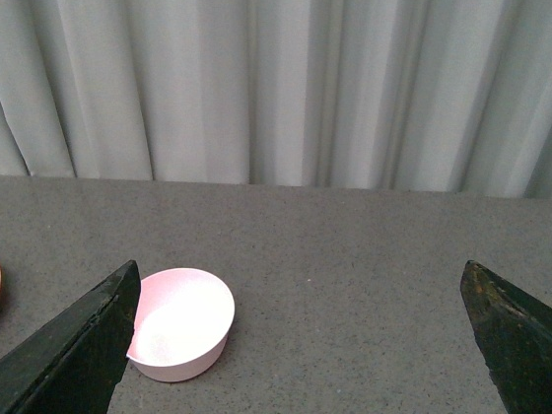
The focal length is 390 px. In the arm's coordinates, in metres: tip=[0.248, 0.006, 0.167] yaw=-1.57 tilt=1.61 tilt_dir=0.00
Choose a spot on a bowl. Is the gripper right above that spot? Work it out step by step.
Bowl: pixel (186, 319)
Spot straight below the gripper: below the image
Offset right in the image ≈ -0.097 m
Offset up in the image ≈ 0.243 m
Image right, in the arm's axes = (cos(yaw), sin(yaw)) = (cos(-1.57), sin(-1.57)) = (0.001, -1.000)
Image up, in the arm's axes = (-sin(yaw), cos(yaw)) = (1.000, 0.001)
Move = offset right · image right + offset up · image up = -0.097 · (0.001, -1.000) + 0.243 · (1.000, 0.001) = (0.243, 0.097) m
Goal = tip + move = (0.248, 0.006) + (0.243, 0.097) = (0.491, 0.103) m
Length of the move = √(0.243² + 0.097²) = 0.262 m
Lined up (within 0.02 m)? 0.262 ≥ 0.02, so no
